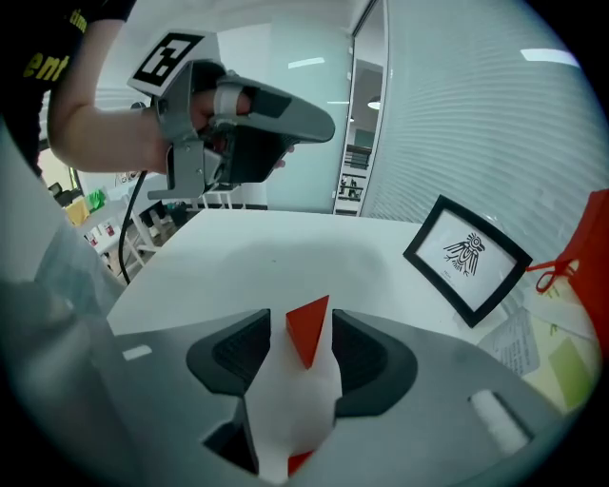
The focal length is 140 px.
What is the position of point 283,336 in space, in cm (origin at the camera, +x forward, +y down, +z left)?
(10.6, 7.9, 1.8)

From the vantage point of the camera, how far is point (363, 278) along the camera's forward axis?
15.8cm

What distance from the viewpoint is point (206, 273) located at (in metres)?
0.153

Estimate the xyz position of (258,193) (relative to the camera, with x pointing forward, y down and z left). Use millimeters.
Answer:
(1875, -664, 636)

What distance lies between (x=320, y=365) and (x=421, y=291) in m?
0.147

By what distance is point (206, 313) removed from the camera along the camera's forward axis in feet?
0.377

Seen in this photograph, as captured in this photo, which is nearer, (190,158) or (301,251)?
(190,158)

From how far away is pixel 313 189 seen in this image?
68.15 inches

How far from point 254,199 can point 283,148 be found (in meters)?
1.994

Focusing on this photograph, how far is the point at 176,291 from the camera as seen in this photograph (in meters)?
0.129

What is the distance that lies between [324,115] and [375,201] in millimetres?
751

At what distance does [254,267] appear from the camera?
6.40 inches

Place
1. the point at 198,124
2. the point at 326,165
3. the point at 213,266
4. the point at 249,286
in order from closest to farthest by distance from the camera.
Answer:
the point at 198,124
the point at 249,286
the point at 213,266
the point at 326,165

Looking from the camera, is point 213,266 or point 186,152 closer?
point 186,152

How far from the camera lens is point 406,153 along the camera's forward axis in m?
0.450

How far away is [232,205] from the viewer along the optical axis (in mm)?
1964

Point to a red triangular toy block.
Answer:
[308,335]

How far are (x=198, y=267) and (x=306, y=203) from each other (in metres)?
1.770
